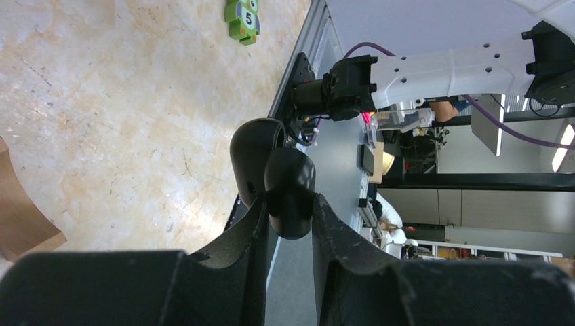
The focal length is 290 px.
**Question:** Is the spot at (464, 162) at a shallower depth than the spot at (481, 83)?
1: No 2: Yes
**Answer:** 1: No

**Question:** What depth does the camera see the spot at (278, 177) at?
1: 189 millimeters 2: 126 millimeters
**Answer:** 2: 126 millimeters

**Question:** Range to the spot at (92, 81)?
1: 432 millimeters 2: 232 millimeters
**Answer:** 2: 232 millimeters

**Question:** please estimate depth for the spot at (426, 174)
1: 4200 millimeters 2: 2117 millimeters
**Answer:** 1: 4200 millimeters

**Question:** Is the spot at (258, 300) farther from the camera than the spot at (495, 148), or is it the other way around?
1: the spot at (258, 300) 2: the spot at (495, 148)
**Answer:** 2: the spot at (495, 148)

